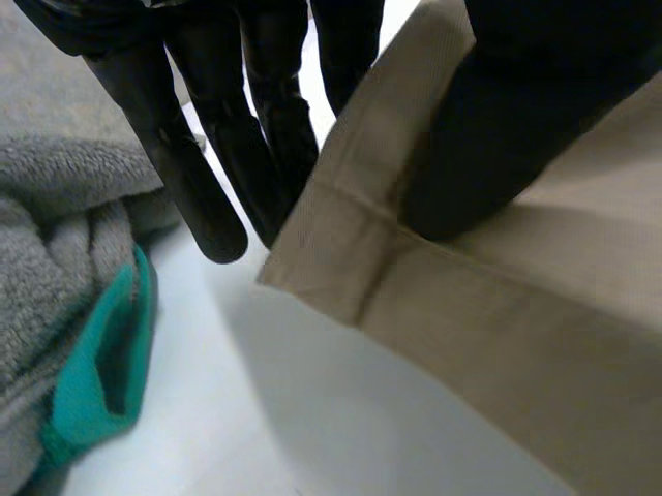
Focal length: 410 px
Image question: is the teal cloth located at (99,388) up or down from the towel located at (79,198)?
Down
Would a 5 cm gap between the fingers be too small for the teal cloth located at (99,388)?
No
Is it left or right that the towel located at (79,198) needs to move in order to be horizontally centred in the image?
Right
